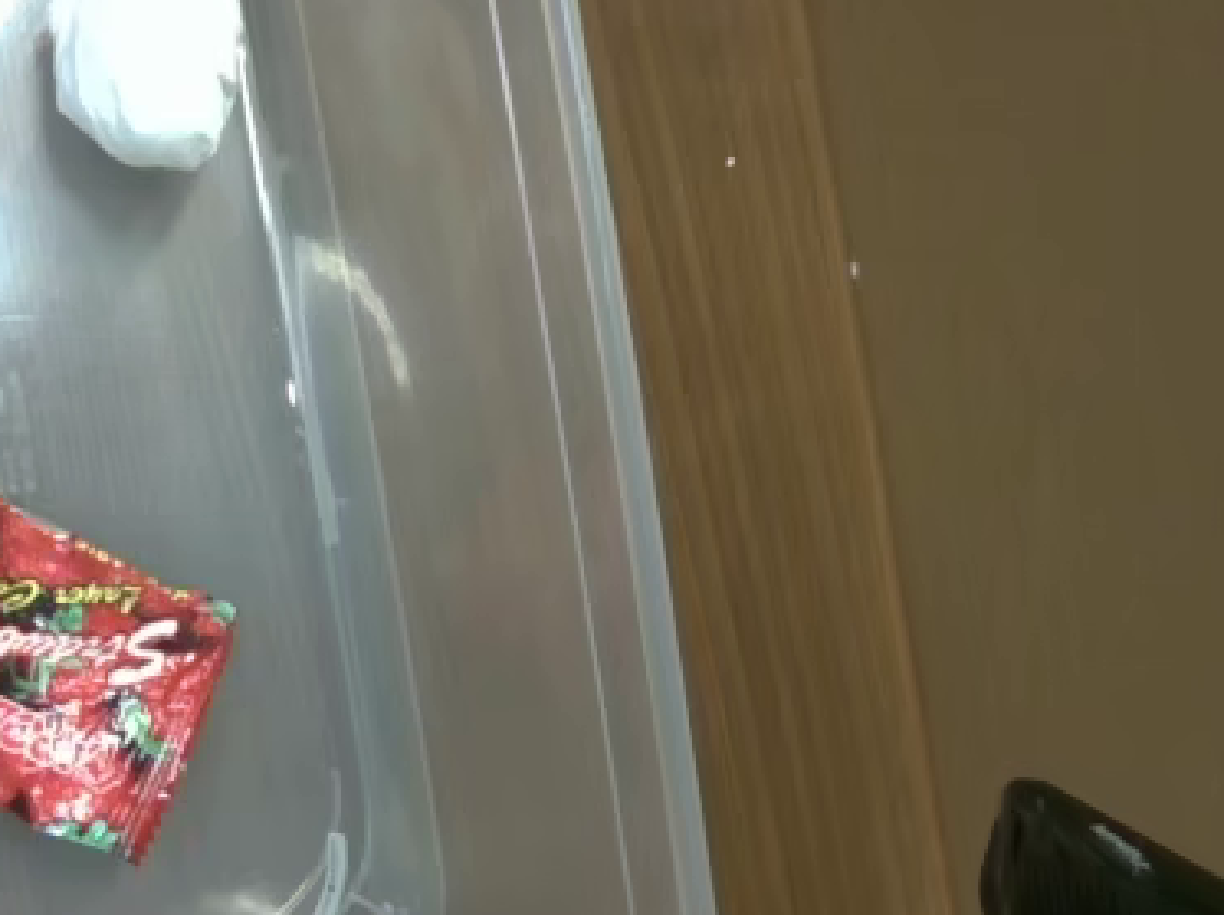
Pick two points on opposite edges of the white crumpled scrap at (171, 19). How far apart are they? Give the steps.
True size: about 4.2 cm
Endpoints: (50, 19), (241, 19)
Size in the image = 241 - 50 = 191 px
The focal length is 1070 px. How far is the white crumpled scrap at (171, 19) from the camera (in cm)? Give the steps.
Depth = focal length * true size / size in the image = 1070 * 4.2 / 191 = 23.5 cm
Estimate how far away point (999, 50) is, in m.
0.344
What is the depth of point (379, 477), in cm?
27.1
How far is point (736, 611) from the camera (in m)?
0.367
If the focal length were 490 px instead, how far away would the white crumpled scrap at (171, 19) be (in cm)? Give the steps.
Depth = focal length * true size / size in the image = 490 * 4.2 / 191 = 10.8 cm
